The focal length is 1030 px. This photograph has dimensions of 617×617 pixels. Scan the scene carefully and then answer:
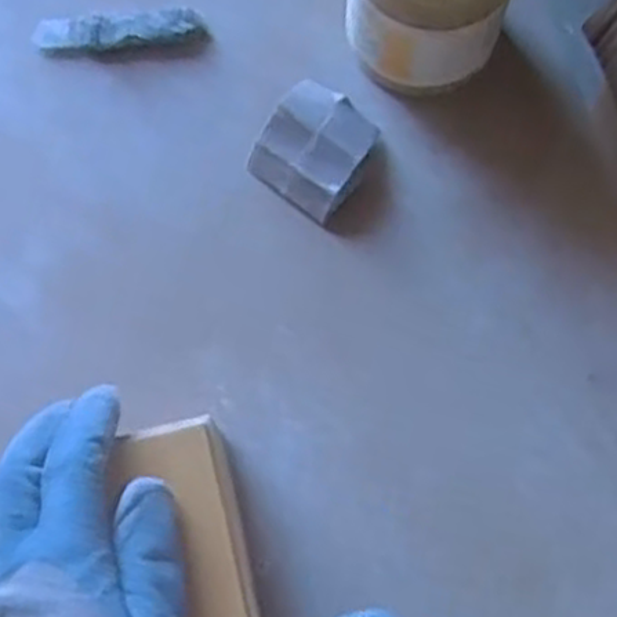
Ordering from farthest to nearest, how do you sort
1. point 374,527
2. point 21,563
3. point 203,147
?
point 203,147, point 374,527, point 21,563

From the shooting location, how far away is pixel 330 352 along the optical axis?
1.710 ft

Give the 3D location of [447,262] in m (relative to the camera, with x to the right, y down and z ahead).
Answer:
(0.073, -0.024, 0.539)

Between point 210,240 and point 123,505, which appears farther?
point 210,240

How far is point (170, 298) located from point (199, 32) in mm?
155

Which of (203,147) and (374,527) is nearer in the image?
(374,527)

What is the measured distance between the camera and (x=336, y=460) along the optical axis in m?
0.506

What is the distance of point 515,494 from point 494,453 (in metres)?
0.022

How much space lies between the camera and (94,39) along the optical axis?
1.866 feet

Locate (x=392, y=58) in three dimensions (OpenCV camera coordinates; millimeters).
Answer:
(44, -130, 538)

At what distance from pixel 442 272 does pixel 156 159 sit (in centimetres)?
16.6

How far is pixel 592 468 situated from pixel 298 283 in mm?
174

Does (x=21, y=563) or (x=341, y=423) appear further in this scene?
(x=341, y=423)

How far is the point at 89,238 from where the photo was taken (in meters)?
0.543

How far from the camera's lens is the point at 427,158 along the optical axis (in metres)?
0.561

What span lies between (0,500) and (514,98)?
35.2cm

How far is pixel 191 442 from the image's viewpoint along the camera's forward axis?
459 millimetres

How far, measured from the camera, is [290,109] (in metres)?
0.536

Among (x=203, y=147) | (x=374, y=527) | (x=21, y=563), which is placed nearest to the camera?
(x=21, y=563)

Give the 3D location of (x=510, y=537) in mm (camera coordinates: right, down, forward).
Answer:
(97, 110, 497)

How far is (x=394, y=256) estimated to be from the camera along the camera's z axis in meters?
0.538

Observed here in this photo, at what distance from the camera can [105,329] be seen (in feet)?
1.737

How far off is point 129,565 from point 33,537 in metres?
0.040
